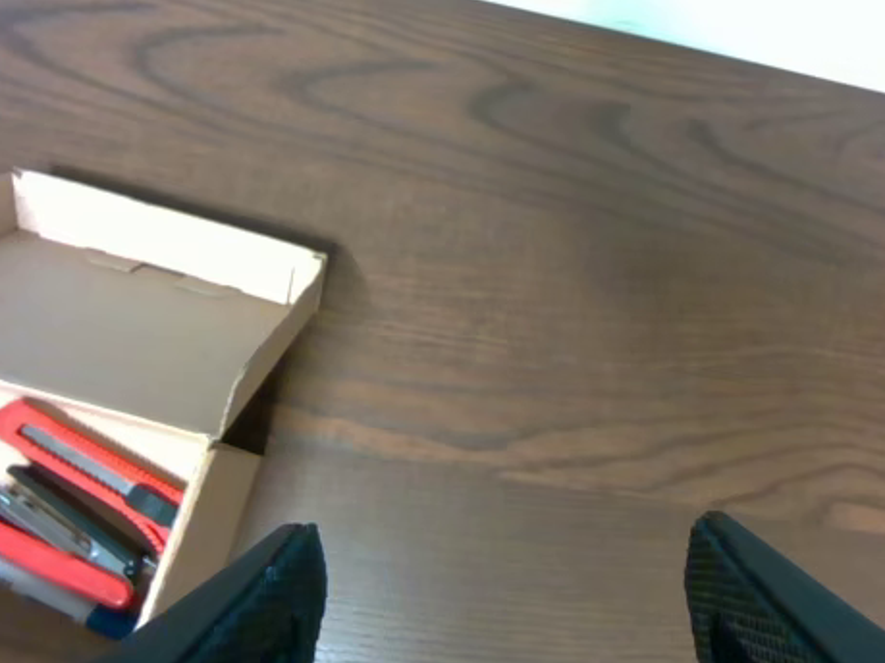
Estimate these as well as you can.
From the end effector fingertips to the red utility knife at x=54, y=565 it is 35.8 centimetres.
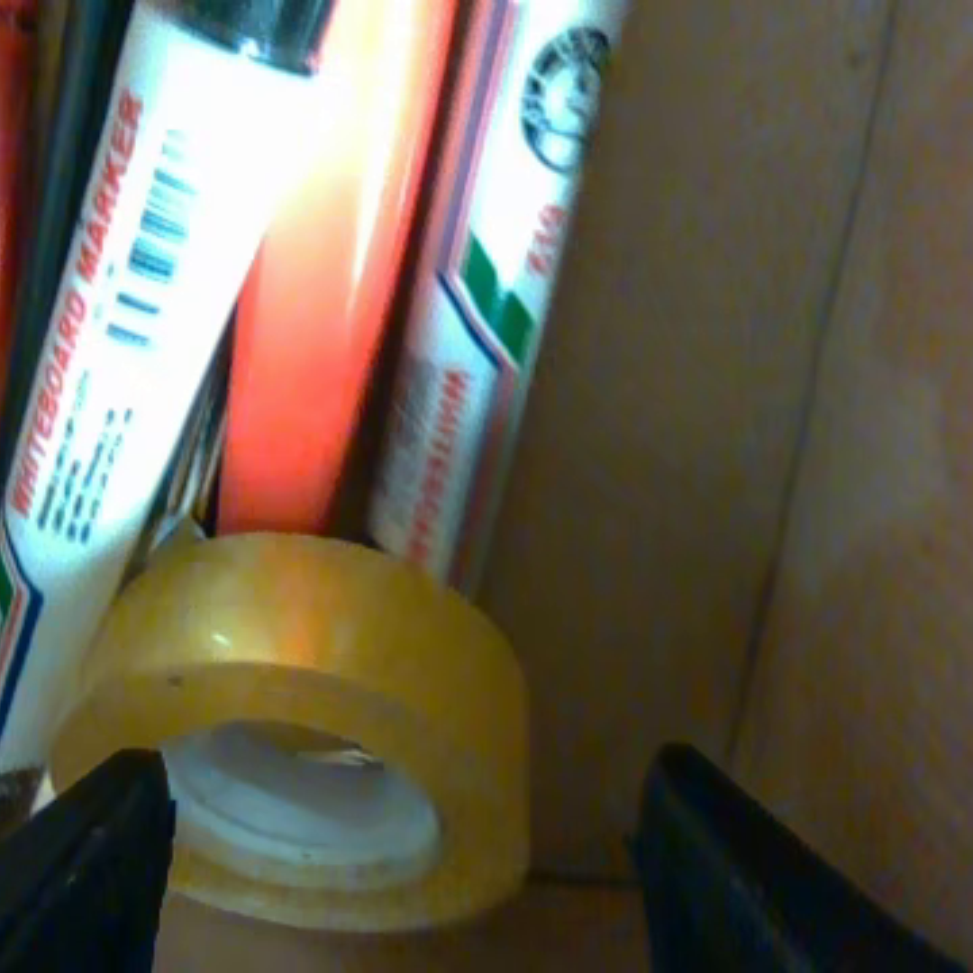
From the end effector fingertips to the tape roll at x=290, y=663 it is 1.9 centimetres.
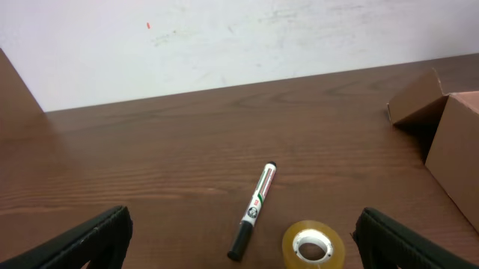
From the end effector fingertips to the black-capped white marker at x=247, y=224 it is 17.3 centimetres.
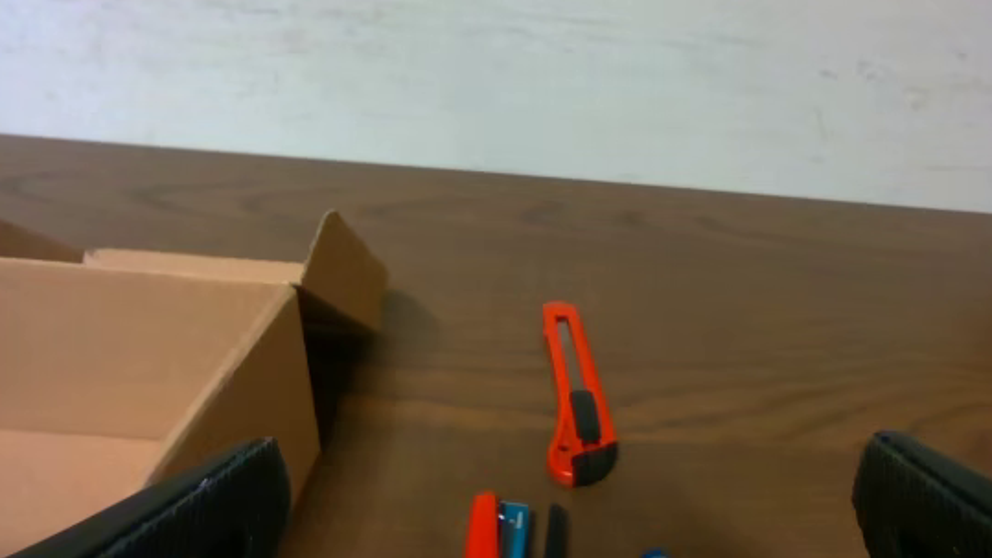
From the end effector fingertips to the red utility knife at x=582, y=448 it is 21.6 centimetres.
